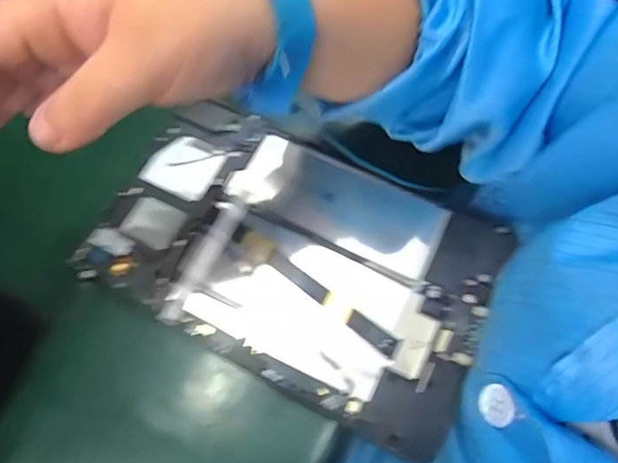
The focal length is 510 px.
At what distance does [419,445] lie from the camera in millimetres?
271

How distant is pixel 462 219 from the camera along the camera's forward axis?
32.2cm

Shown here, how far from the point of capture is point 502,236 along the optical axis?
1.043ft

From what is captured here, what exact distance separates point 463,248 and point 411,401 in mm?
98

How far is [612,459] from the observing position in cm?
19.0

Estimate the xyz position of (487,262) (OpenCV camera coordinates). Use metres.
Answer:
(0.108, 0.019, 0.312)

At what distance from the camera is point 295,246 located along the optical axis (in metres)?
0.31

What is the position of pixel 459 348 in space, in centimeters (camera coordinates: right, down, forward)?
(8.5, 6.6, 29.1)

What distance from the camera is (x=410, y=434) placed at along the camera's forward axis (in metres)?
0.27

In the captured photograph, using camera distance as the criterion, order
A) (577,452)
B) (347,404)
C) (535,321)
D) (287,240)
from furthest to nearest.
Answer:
(287,240) > (347,404) > (535,321) > (577,452)

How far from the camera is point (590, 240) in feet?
0.74

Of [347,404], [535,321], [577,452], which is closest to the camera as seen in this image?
[577,452]

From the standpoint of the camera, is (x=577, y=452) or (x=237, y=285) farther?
(x=237, y=285)

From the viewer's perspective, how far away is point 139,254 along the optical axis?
0.30 metres

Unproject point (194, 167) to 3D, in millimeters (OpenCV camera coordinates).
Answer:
(-76, -42, 332)

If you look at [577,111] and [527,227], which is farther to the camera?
[527,227]

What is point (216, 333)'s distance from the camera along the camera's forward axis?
0.29 m

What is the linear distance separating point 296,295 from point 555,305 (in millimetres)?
137

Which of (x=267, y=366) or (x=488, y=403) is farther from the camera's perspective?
(x=267, y=366)

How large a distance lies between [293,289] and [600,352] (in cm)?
16.2

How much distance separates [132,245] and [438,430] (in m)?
0.21

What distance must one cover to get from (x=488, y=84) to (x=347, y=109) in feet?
0.23

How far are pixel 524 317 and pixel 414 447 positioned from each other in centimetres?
8.9
